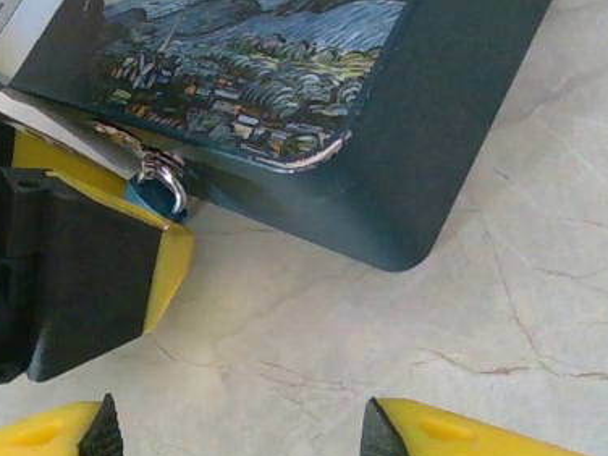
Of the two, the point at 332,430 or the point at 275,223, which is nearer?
the point at 332,430

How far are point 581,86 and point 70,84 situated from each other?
0.164 m

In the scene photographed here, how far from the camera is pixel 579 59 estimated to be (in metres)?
0.212

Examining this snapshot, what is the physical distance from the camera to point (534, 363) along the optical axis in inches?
7.13

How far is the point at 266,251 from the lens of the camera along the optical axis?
0.233 metres

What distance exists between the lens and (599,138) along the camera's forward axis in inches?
7.83

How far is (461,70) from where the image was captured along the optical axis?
0.182 meters

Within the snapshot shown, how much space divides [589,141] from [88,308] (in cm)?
15.7

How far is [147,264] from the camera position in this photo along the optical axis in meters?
0.191

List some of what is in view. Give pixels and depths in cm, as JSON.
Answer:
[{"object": "padlock", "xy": [159, 190], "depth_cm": 22.2}]

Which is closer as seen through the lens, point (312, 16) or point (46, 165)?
point (312, 16)

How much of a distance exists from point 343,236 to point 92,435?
123mm

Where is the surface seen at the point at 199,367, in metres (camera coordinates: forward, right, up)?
(0.225, -0.037, -0.049)

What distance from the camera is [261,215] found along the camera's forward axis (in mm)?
224

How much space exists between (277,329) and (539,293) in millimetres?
82

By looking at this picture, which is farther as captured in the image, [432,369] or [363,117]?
[432,369]

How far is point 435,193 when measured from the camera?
0.193 meters

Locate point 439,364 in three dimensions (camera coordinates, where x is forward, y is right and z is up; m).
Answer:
(0.191, 0.038, -0.039)
